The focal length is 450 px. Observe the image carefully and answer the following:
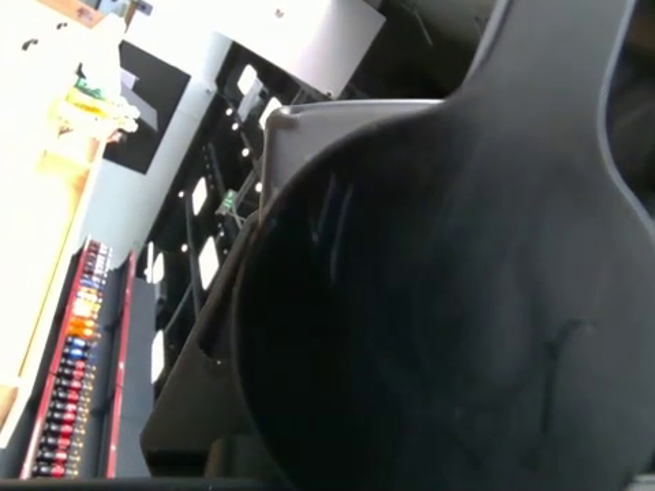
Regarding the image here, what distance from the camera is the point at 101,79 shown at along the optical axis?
4.568 ft

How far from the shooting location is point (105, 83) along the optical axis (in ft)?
4.555

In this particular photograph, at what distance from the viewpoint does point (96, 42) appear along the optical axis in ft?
4.955

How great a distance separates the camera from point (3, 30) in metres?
0.885

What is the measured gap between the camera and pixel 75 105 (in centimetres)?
122.3

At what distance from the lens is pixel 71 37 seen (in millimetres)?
1215

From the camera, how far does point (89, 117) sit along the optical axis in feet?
3.979

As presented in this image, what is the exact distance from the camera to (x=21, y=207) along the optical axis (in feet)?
3.783

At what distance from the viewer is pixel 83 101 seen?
1229 millimetres
